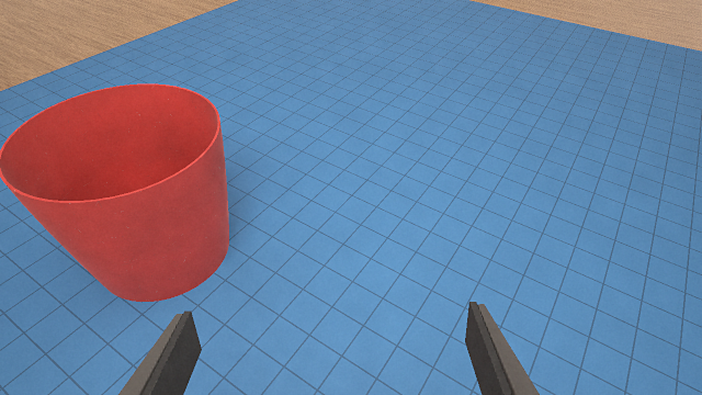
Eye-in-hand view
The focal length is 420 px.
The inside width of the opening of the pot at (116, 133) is 5in.
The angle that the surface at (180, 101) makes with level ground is 86°.
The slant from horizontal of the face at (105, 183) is 82°.
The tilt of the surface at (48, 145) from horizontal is 84°.
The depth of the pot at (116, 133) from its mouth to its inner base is 4in.
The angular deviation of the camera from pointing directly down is 47°.
